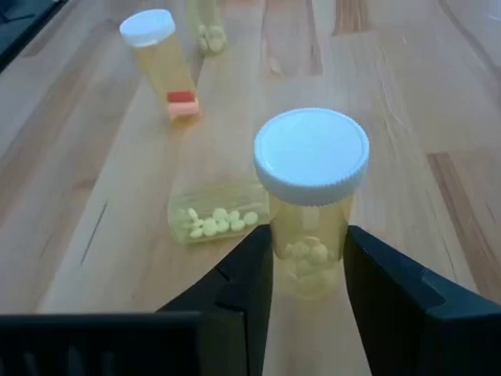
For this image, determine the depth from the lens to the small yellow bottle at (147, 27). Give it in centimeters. The depth is 16.9cm.
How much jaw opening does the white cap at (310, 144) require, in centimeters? Maybe 2.6cm.
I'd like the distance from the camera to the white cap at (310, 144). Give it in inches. It's about 3.1in away.
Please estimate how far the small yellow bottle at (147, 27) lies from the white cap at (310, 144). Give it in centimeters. Estimated: 13.5cm.
